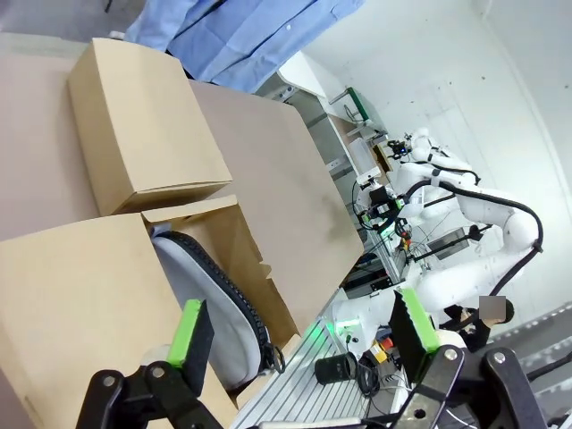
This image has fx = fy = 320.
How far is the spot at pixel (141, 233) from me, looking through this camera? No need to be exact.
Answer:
Looks like 31 centimeters.
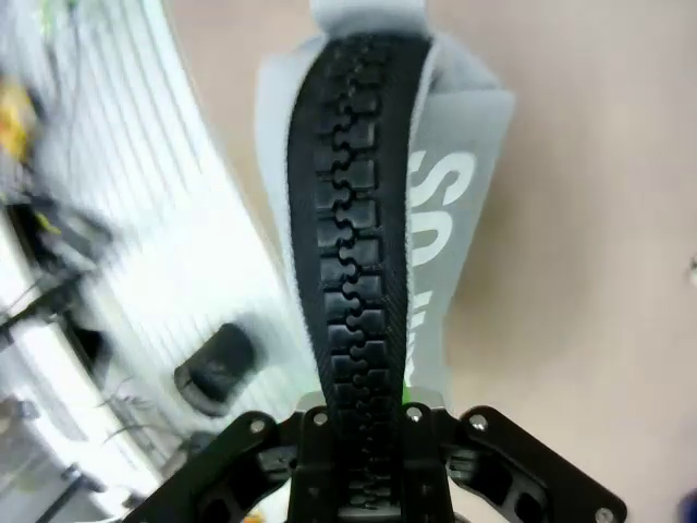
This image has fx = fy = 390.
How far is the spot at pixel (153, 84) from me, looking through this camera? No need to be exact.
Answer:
Looks like 39 centimeters.
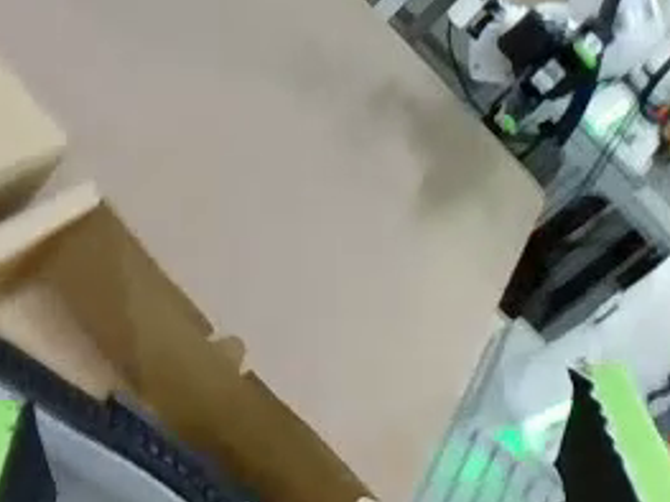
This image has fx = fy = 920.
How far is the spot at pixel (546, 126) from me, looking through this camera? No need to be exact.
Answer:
Looks like 93 centimeters.
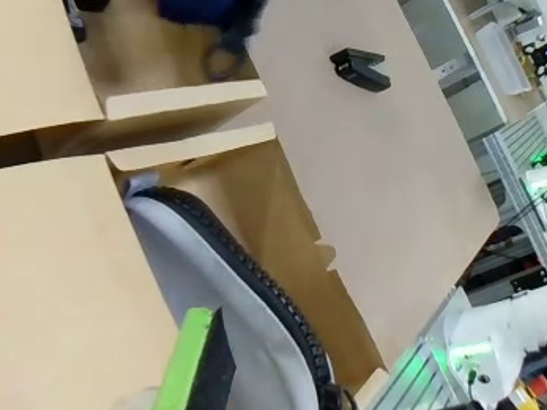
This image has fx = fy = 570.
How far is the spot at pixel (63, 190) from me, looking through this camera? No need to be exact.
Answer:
Looks like 30 centimeters.
